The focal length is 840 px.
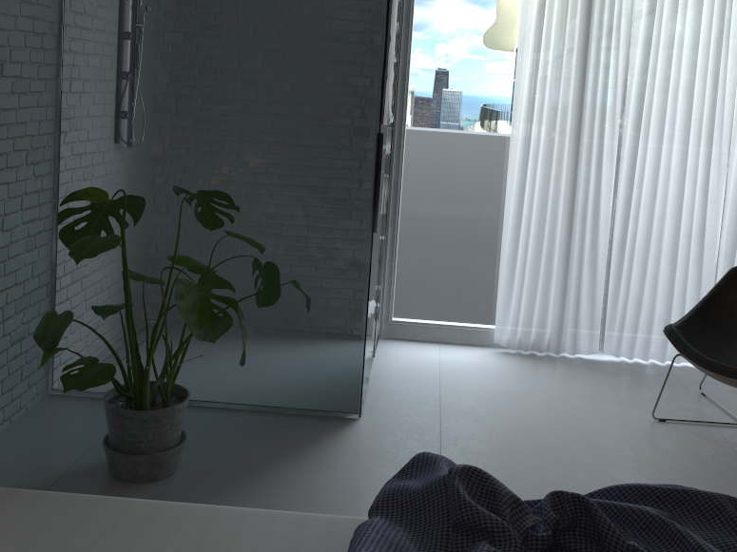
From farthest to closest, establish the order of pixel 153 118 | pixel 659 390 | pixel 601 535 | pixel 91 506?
1. pixel 659 390
2. pixel 153 118
3. pixel 91 506
4. pixel 601 535

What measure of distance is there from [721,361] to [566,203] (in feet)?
4.00

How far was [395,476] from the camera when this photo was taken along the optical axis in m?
2.07

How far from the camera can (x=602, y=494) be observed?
1.99m

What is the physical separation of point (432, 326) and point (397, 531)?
3.13m

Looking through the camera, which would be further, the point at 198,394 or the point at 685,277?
the point at 685,277

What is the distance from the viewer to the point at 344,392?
3.83 m

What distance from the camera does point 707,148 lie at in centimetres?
454

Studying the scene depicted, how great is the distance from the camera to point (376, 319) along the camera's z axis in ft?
15.1

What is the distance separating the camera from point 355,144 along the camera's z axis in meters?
3.58

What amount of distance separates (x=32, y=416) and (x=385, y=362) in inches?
69.1

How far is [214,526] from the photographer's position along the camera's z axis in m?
2.06

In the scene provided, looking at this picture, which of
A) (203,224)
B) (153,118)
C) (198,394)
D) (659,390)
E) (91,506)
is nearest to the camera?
(91,506)

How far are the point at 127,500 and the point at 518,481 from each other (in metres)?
1.68

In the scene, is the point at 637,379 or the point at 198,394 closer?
the point at 198,394

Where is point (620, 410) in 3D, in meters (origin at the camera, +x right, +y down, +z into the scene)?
(1.21, 0.65, 4.11)

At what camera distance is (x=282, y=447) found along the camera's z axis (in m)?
3.52

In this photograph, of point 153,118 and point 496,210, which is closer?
point 153,118

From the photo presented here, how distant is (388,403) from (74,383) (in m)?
1.53

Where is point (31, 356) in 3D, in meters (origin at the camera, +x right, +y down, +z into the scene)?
(-1.43, 0.33, 3.72)

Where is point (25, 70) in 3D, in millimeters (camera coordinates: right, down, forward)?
(-1363, -815, 3328)

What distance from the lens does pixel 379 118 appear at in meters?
3.55

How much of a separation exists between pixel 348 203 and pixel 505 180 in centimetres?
148
